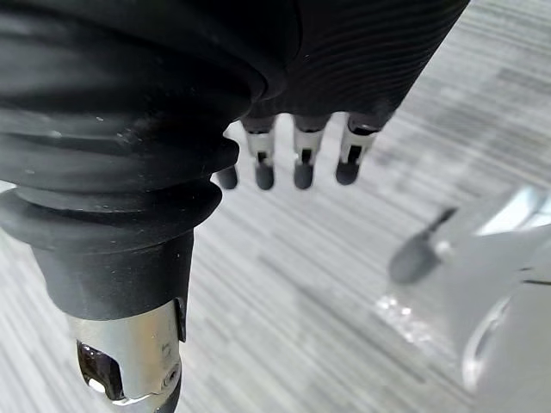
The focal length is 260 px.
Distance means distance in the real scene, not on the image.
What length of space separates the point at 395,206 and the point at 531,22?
1.449 ft

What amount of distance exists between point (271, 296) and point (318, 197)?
259 mm

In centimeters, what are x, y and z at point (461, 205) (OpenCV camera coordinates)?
(36.5, -2.3, 49.2)

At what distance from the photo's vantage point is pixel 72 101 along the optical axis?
0.045 m

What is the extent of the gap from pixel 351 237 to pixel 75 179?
0.558 m

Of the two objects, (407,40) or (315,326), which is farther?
(315,326)

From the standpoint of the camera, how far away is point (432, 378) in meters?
0.490

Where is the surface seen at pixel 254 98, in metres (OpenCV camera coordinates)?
(-0.004, -0.035, 0.075)

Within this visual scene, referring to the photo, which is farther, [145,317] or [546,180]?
[546,180]

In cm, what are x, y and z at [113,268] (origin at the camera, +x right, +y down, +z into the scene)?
(-4.2, 1.4, 6.9)

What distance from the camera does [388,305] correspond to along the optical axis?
0.527 m

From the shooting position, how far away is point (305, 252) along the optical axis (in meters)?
0.595

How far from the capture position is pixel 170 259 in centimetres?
7.5

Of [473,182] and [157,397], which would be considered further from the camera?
[473,182]

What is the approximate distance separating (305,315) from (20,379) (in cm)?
108.5

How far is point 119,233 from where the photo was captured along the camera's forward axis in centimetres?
6.1

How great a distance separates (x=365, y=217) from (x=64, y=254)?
55.6 centimetres

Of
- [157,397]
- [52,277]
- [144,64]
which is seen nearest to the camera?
[144,64]

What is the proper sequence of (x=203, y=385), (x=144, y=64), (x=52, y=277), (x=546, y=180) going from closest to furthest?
(x=144, y=64) < (x=52, y=277) < (x=546, y=180) < (x=203, y=385)

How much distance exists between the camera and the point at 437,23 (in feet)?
0.198

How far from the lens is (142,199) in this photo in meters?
0.063

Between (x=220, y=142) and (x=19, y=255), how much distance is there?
4.187 ft

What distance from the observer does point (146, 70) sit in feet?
0.157
